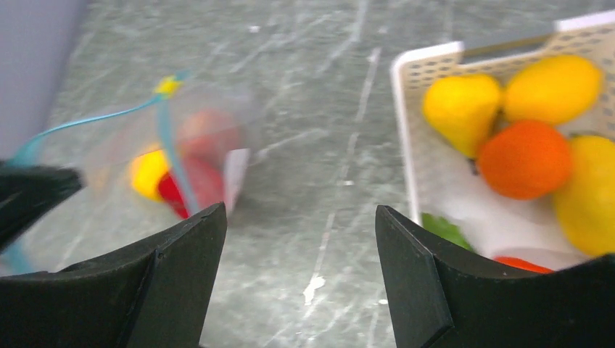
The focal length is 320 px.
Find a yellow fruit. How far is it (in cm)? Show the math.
Location: (462, 101)
Edge pixels: (443, 136), (483, 74)
Span in pixels = sqrt((483 - 443)**2 + (136 - 74)**2) = 74 px
Real span ~ 7.1 cm
Distance = focal length * real span / span in pixels = 320 * 7.1 / 74 = 30.7 cm
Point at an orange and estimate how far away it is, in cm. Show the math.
Location: (523, 163)
Edge pixels: (504, 128), (547, 193)
Span in pixels = sqrt((547 - 504)**2 + (193 - 128)**2) = 78 px
Real span ~ 6.9 cm
Distance = focal length * real span / span in pixels = 320 * 6.9 / 78 = 28.3 cm
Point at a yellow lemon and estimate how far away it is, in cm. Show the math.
Location: (584, 199)
Edge pixels: (584, 135), (584, 251)
Span in pixels = 251 - 135 = 116 px
Real span ~ 10.9 cm
Distance = focal length * real span / span in pixels = 320 * 10.9 / 116 = 30.1 cm
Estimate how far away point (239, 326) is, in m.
0.395
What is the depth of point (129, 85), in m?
0.489
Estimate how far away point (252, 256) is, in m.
0.403
